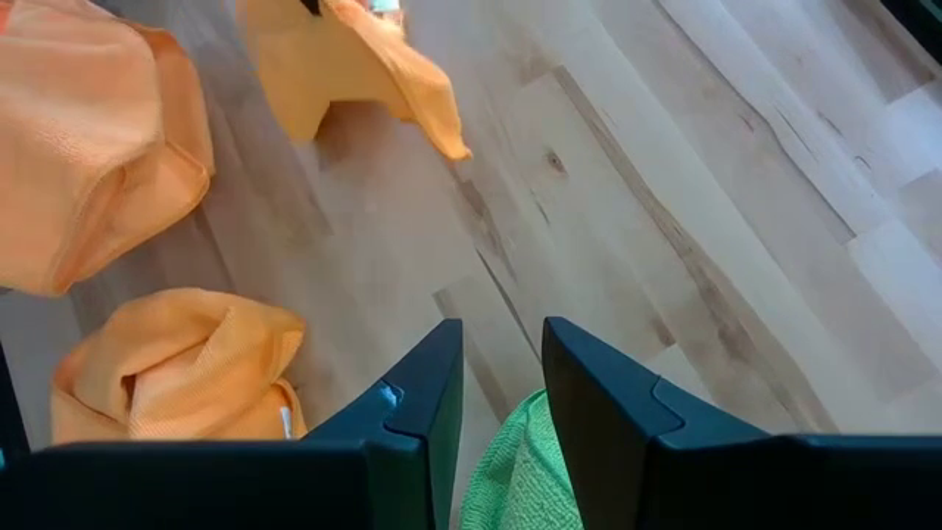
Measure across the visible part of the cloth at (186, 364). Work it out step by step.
Actual size ≈ 16.5 cm
Edges: (58, 367), (288, 362)
Apparent size = √((288 − 58)² + (367 − 362)²) = 230 px
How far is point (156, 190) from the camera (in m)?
0.314
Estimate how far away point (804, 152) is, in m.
0.343
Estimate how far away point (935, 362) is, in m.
0.305
